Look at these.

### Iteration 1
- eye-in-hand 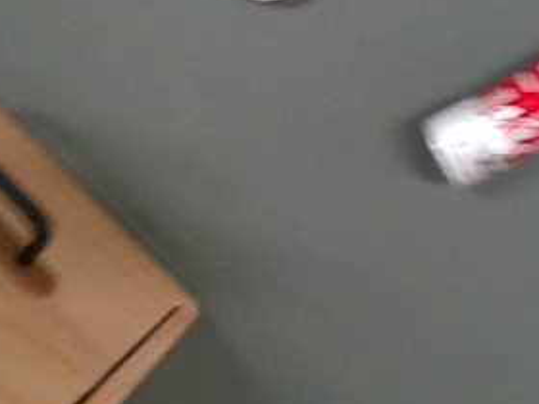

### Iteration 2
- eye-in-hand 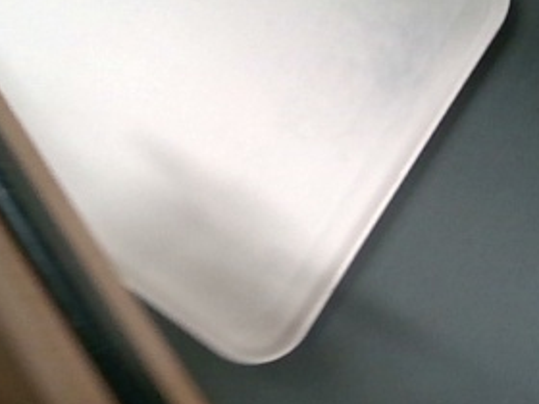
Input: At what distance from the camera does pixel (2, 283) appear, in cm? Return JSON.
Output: {"answer_cm": 18.3}
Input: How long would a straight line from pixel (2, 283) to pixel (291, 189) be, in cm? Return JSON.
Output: {"answer_cm": 26.0}
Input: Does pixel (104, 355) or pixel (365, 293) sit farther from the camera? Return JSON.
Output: {"answer": "pixel (365, 293)"}
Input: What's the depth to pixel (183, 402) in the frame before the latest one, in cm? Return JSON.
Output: {"answer_cm": 61.5}
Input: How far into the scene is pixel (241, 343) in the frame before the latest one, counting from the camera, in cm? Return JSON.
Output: {"answer_cm": 59.3}
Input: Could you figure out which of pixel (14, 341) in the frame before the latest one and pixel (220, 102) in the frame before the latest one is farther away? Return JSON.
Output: {"answer": "pixel (220, 102) in the frame before the latest one"}
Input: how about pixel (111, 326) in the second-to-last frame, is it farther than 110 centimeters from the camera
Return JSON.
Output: {"answer": false}
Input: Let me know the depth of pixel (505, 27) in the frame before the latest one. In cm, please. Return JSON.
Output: {"answer_cm": 50.0}
